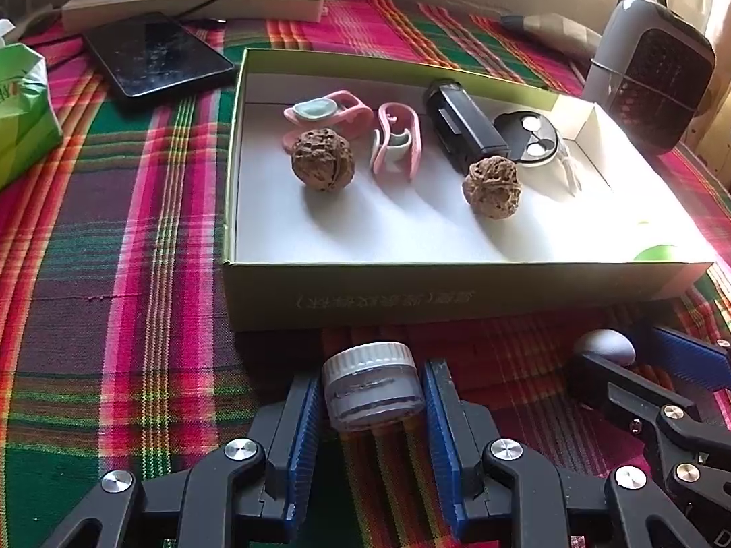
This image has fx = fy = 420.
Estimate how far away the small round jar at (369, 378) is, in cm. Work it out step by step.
True size ≈ 2.3 cm
Endpoints: (360, 345), (382, 426)
Size in pixels = √((382 - 360)² + (426 - 345)²) = 84 px
Distance = focal length × true size / size in pixels = 420 × 2.3 / 84 = 11.5 cm
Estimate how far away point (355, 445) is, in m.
0.118
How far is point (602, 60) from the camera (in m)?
0.270
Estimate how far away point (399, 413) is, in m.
0.106
